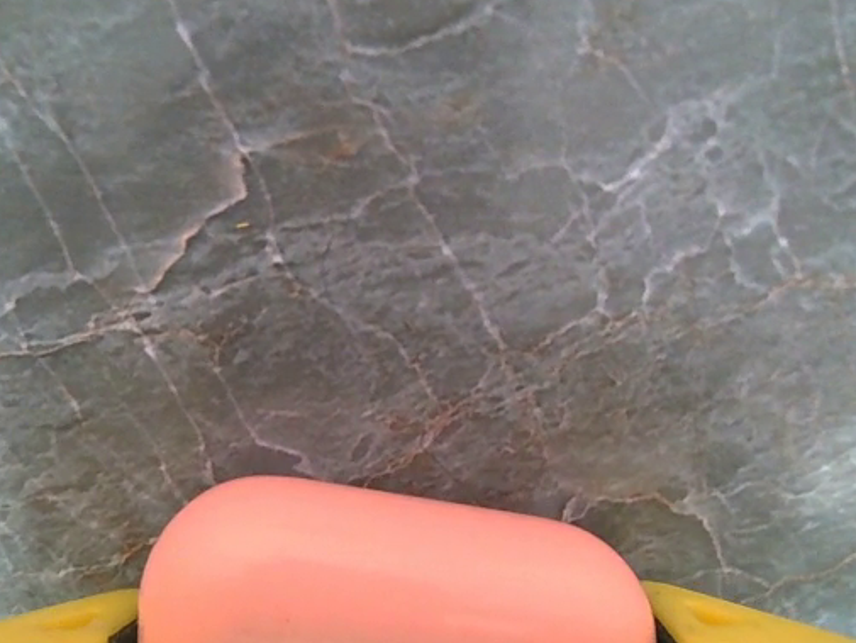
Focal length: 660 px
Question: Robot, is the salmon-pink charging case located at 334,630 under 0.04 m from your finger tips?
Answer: Yep.

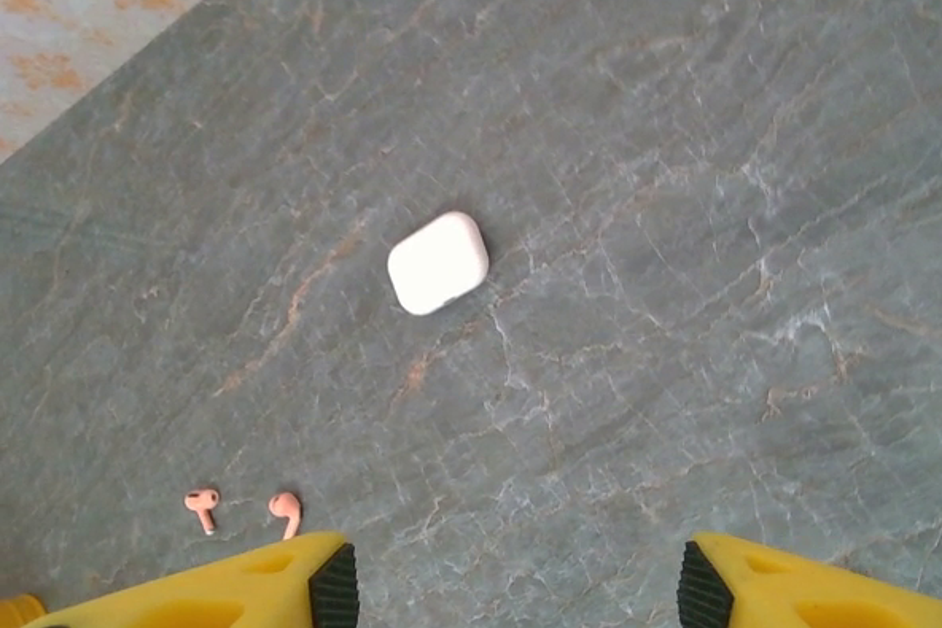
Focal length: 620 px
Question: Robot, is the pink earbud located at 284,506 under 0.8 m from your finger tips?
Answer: Yep.

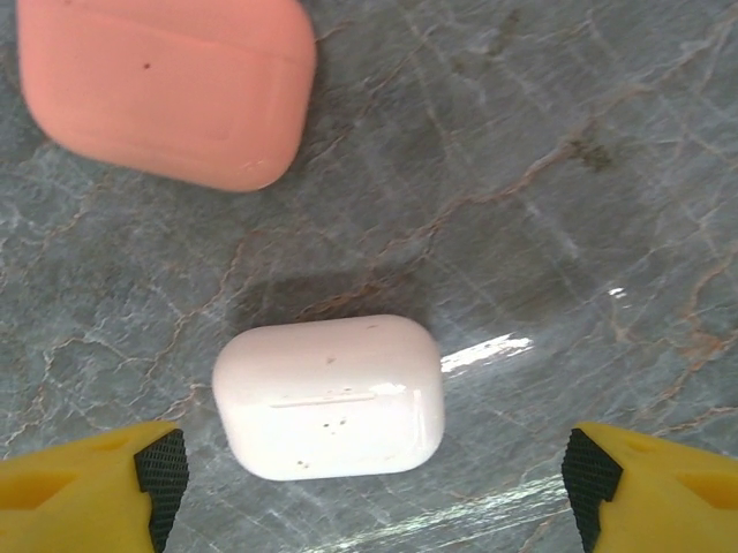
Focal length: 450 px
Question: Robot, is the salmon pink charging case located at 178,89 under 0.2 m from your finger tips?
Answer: Yep.

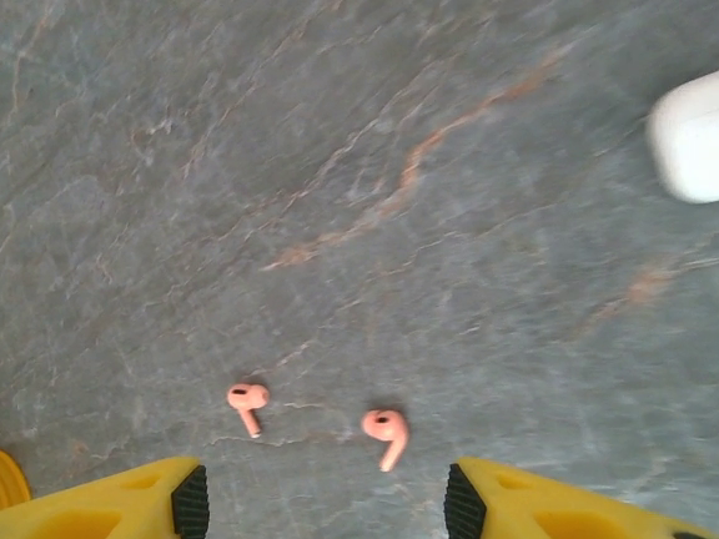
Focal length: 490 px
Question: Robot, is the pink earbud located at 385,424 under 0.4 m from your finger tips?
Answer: Yep.

